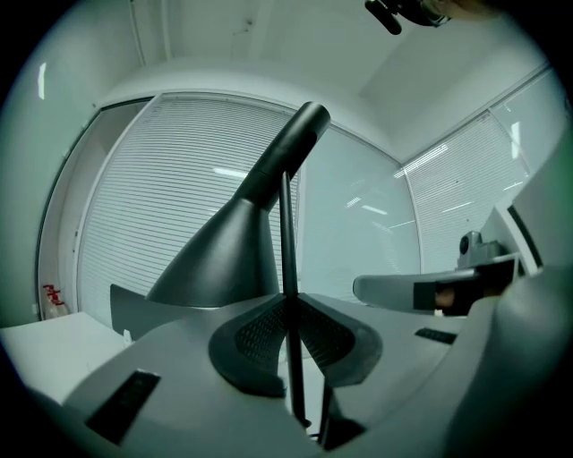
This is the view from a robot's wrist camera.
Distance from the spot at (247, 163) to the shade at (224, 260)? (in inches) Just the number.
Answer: 27.5
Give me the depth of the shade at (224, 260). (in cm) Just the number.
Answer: 10.0
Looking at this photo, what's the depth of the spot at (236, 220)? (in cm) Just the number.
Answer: 11.9
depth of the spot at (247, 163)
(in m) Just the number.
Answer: 0.664
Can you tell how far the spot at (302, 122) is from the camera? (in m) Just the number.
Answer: 0.132
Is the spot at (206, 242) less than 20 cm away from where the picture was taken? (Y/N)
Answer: Y
